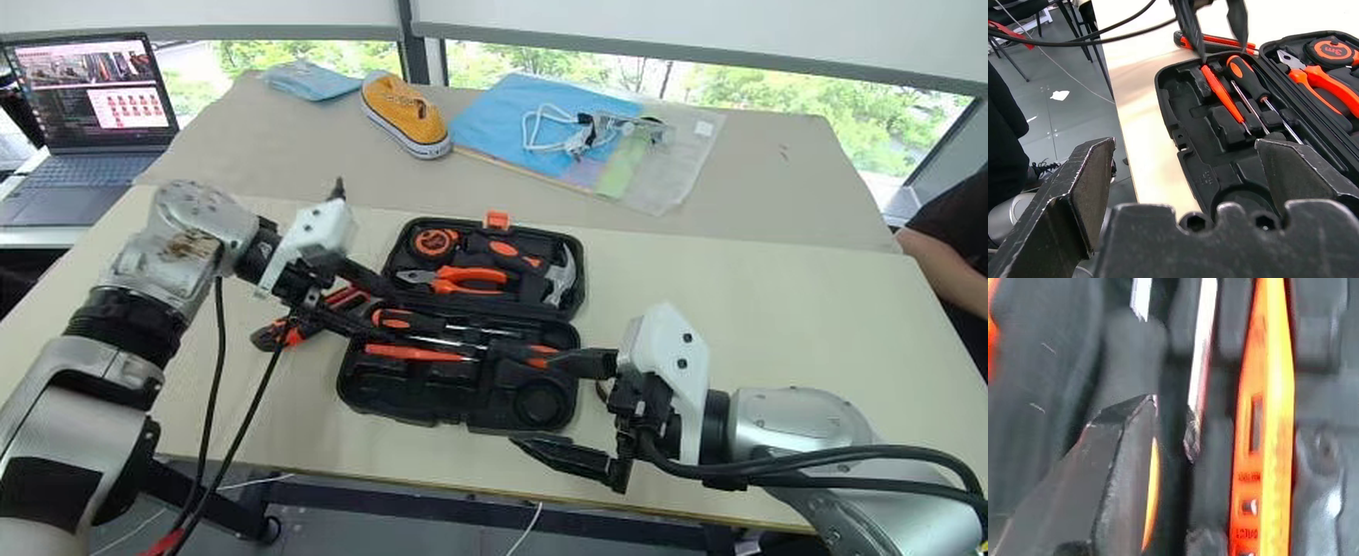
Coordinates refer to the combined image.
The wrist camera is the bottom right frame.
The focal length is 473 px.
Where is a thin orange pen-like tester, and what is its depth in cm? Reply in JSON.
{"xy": [1260, 444], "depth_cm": 13.2}
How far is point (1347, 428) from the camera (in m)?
0.151
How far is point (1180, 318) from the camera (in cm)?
15.0
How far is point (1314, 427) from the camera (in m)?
0.139
